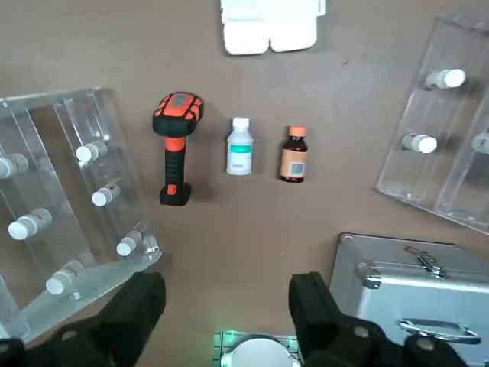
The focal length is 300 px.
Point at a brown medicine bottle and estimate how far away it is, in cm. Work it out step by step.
Location: (294, 149)
Edges: (291, 182), (297, 126)
Size in pixels = √((297 − 291)² + (182 − 126)²) = 56 px
Real size ≈ 9.9 cm
Depth = focal length × real size / size in pixels = 300 × 9.9 / 56 = 53.0 cm
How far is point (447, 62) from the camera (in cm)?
50.3
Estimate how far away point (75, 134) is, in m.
0.560
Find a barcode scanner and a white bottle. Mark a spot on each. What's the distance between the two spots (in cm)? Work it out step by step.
Barcode scanner: at (179, 112), depth ≈ 46.8 cm
White bottle: at (240, 141), depth ≈ 51.4 cm
Offset across the image ≈ 10.3 cm
Depth offset = 51.4 − 46.8 = 4.6 cm
Straight-line distance = √(offset across the image² + depth offset²) = √(10.3² + 4.6²) = 11.3 cm
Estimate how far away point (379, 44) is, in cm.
49.8
